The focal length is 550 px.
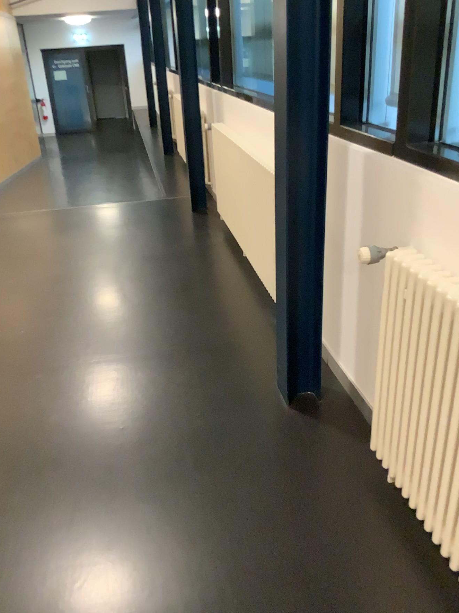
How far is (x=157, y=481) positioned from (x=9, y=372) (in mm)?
1149

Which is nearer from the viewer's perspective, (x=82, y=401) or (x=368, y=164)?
(x=368, y=164)

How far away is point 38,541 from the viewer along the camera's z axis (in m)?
1.79

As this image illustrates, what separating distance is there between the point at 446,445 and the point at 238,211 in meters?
2.62

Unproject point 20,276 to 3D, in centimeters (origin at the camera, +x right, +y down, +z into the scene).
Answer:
(-150, -22, 391)

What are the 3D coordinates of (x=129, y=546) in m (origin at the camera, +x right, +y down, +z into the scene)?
(-0.32, 0.76, 1.76)

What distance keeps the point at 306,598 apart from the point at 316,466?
55 cm

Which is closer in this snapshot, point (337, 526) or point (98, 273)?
point (337, 526)

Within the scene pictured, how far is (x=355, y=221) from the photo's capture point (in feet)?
7.02

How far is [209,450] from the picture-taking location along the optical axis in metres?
2.15

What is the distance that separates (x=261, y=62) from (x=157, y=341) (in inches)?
103

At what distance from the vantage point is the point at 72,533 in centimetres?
182

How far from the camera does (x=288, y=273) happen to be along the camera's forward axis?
2203 mm

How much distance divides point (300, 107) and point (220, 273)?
76.1 inches

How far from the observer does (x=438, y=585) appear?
5.21 ft

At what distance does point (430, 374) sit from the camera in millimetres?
1487

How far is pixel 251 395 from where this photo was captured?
8.07 ft

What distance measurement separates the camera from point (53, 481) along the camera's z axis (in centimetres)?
203

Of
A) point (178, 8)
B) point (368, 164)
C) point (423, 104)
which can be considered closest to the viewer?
point (423, 104)

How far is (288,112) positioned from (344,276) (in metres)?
0.72

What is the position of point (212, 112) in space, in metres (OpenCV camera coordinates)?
(-0.14, -1.65, 4.65)

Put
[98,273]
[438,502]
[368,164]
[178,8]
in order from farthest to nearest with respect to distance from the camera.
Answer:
[178,8] > [98,273] > [368,164] > [438,502]

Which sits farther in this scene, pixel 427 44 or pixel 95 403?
pixel 95 403
